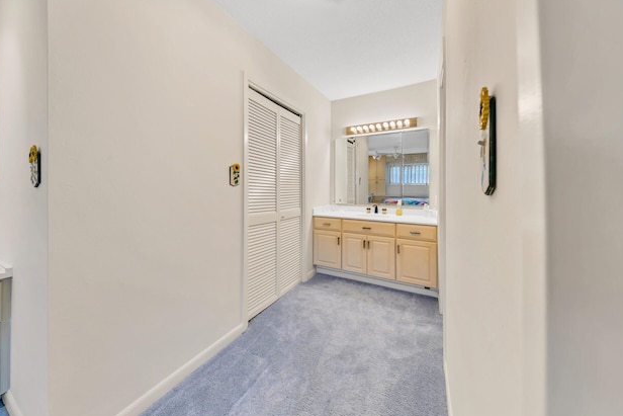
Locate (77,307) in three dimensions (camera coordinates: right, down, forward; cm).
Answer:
(-99, 42, 106)

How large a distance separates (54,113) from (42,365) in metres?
1.01

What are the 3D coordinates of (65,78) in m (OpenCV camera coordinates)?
(-1.00, -0.52, 1.02)

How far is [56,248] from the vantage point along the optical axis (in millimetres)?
1000

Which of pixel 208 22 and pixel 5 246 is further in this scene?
pixel 208 22

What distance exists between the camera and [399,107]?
310 cm

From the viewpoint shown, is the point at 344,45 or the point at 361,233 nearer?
the point at 344,45

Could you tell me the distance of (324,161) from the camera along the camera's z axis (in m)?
3.39

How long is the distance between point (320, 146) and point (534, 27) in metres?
3.09

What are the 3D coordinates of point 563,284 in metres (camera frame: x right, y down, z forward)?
(0.23, 0.07, 0.23)

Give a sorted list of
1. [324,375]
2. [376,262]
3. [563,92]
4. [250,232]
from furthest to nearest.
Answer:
[376,262] > [250,232] > [324,375] > [563,92]

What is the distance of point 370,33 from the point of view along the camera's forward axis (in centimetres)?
205

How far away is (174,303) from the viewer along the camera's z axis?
4.81 ft

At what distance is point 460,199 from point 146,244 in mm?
1497

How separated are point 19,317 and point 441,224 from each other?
2689mm

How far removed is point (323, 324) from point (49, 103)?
2.10 metres

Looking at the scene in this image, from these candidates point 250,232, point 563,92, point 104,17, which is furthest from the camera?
point 250,232

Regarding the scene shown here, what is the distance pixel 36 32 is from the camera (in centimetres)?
103

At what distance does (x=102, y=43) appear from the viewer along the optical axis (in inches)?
44.4

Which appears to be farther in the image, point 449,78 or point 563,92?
point 449,78

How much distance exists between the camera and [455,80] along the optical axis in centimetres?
107

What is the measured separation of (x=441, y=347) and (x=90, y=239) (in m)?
2.20

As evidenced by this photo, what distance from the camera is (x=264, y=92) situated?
2.23 m
